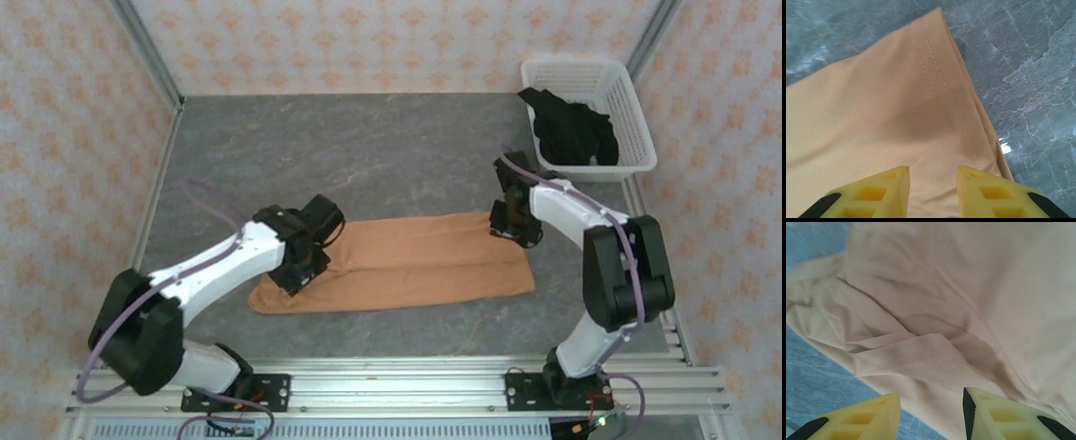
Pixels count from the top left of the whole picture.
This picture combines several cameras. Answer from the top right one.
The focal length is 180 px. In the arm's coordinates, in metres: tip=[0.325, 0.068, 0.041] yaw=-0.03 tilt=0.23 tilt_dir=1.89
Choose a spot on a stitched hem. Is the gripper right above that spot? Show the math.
Stitched hem: pixel (940, 95)
Going straight down, the gripper lands at: (935, 156)
Gap right in the picture ≈ 0.003 m
Gap up in the picture ≈ 0.040 m
Picture right, in the arm's axes = (cos(yaw), sin(yaw)) = (cos(-0.03), sin(-0.03)) = (1.000, -0.030)
Picture up, in the arm's axes = (-sin(yaw), cos(yaw)) = (0.030, 1.000)
Move = gap right × picture right + gap up × picture up = 0.003 × (1.000, -0.030) + 0.040 × (0.030, 1.000) = (0.004, 0.040) m
Target = tip + move = (0.325, 0.068) + (0.004, 0.040) = (0.329, 0.108) m
Distance to move = √(0.004² + 0.040²) = 0.040 m
Lined up (within 0.02 m)? 0.040 ≥ 0.02, so no
